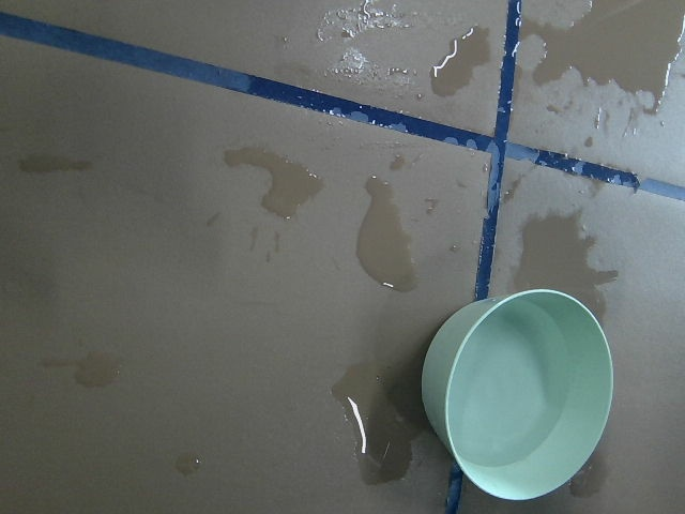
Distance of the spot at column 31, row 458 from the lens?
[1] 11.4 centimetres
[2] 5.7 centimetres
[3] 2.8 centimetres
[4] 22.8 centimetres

[4]

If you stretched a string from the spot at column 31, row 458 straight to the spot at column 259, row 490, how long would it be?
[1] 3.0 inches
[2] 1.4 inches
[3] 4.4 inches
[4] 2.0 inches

[3]

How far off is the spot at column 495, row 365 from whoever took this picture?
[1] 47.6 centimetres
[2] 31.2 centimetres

[2]

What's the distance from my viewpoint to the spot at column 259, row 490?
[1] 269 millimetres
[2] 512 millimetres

[1]

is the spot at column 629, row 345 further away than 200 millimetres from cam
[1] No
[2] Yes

[2]

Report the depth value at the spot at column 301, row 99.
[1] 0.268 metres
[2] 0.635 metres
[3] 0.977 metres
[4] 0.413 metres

[1]

